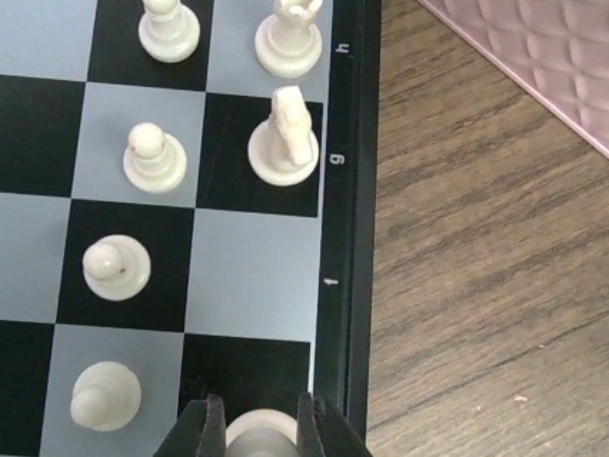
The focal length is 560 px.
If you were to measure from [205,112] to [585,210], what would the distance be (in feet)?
0.384

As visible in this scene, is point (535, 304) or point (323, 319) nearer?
point (323, 319)

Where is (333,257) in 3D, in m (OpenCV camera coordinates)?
(0.007, 0.008, 0.145)

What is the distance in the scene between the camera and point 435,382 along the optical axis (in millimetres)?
161

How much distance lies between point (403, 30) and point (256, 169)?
0.233ft

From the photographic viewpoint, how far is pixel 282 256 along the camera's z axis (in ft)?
0.469

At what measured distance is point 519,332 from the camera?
16.6 centimetres

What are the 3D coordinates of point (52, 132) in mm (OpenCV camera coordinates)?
(-65, -25, 139)

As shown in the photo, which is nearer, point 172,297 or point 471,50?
point 172,297

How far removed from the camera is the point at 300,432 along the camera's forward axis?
7.9cm

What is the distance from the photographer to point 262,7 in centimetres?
15.3

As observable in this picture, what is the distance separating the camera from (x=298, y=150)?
125 millimetres

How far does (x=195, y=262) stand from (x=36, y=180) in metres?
0.045

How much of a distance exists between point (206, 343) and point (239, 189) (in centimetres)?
4.0

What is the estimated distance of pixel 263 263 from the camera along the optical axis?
5.59 inches

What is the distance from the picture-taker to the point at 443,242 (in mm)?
167

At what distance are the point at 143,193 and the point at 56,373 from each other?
0.049 meters

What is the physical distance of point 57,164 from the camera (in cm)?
13.8

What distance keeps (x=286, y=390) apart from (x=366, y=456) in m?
0.068

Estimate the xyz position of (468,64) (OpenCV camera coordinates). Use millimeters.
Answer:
(50, -51, 177)
